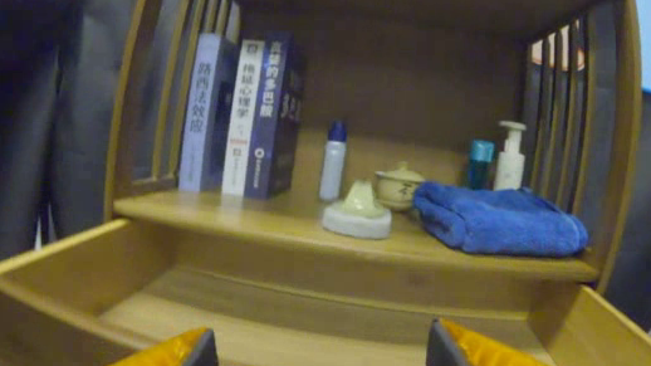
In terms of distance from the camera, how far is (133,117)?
0.405 meters

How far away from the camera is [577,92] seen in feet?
1.611

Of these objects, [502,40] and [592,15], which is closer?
[592,15]

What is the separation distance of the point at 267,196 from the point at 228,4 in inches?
14.99

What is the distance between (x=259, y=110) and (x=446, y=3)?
1.126ft

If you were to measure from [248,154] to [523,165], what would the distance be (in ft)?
1.434

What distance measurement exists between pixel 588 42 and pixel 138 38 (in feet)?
1.831

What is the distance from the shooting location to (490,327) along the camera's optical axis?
0.479m

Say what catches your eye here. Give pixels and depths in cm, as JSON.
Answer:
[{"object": "blue cap", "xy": [338, 133], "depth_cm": 62.3}, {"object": "pale soap dish", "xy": [358, 214], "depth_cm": 42.9}, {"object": "folded blue towel", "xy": [500, 219], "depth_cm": 39.7}, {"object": "countertop", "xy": [264, 221], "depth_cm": 43.7}, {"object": "pump bottle", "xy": [510, 155], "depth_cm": 61.1}, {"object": "small lidded ceramic pot", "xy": [399, 184], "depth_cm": 59.9}]

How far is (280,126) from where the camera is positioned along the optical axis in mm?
588

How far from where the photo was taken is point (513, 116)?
2.247 ft

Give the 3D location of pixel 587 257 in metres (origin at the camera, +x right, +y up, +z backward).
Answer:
(0.299, -0.098, -0.395)

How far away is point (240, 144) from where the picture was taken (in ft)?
1.874

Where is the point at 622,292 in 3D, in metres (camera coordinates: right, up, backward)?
(0.685, -0.292, -0.736)

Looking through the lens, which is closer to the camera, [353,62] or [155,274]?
[155,274]

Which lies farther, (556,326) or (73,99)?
(73,99)

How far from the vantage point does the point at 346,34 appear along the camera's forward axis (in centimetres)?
69.9

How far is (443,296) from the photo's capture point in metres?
0.514
